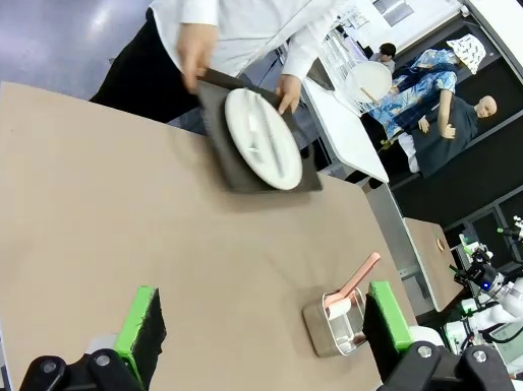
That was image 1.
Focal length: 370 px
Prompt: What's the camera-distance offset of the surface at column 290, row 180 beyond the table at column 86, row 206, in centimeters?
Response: 34.5 centimetres.

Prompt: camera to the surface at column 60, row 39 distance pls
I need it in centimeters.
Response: 144.5 centimetres.

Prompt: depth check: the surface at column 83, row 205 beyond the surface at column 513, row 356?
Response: No.

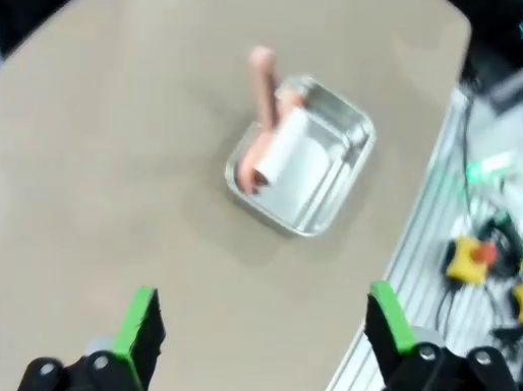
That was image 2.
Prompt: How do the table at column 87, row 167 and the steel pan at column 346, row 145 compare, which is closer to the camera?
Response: The table.

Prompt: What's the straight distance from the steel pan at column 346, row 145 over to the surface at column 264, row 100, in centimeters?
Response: 17.7 centimetres.

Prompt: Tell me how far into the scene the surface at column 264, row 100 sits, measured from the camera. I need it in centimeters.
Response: 35.1 centimetres.

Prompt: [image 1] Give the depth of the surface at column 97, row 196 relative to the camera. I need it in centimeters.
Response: 45.7 centimetres.

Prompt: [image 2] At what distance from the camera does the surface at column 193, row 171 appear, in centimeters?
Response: 43.1 centimetres.

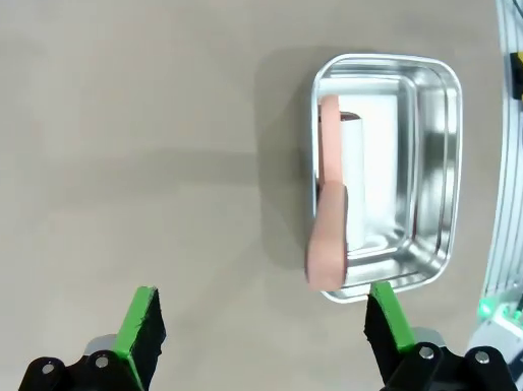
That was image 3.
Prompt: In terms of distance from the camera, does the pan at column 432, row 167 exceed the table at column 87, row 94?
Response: Yes.

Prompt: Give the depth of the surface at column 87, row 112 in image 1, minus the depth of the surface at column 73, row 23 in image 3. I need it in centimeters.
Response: 26.9 centimetres.

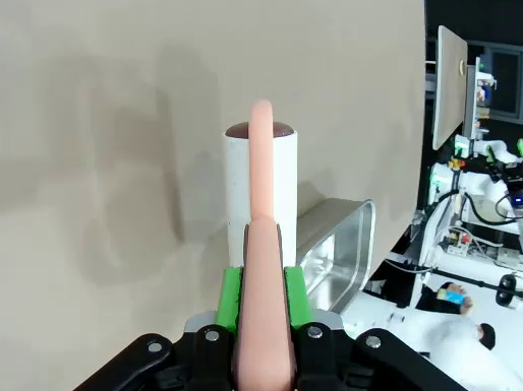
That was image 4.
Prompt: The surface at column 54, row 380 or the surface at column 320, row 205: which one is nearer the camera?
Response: The surface at column 54, row 380.

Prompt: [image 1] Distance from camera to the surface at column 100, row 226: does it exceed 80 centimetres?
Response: No.

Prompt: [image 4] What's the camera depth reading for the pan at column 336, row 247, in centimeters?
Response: 46.6 centimetres.

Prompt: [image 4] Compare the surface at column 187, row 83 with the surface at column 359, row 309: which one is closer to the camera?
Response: The surface at column 187, row 83.

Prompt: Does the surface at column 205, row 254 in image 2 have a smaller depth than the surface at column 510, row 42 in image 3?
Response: Yes.

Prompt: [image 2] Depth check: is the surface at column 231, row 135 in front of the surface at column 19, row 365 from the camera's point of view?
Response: No.

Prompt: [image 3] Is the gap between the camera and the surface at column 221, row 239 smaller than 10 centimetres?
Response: No.

